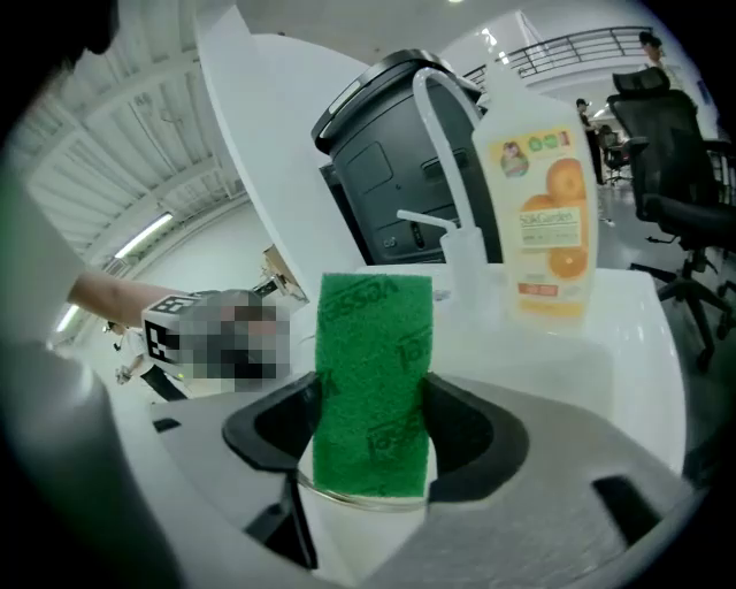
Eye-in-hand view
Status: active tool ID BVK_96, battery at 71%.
depth from camera for the surface at (243,259) about 326.4 centimetres
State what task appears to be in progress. A gripper is holding a sponge at a sink, apparently to wash something.
Say whether the surface at (449,261) sits closer to the lens than the sponge at (374,380) does. no
The surface at (461,245) — depth? about 20.5 centimetres
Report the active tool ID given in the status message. BVK_96
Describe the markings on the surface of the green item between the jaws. dark printed lettering
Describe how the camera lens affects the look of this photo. The wide-angle lens bends the scene and leaves dark, rounded corners.
Give the depth of the surface at (451,303) relative to the camera. about 28.0 centimetres
